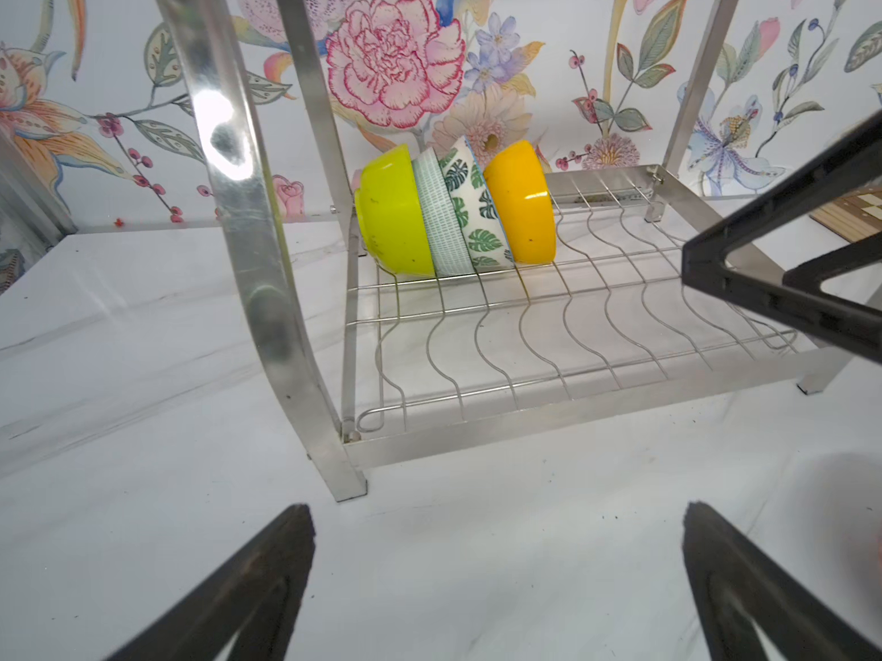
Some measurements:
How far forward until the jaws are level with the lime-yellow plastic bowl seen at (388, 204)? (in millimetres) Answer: 243 mm
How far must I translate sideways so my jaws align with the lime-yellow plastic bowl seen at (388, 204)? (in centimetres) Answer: left 8.3 cm
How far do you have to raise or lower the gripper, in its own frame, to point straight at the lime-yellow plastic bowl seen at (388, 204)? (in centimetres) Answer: up 2.3 cm
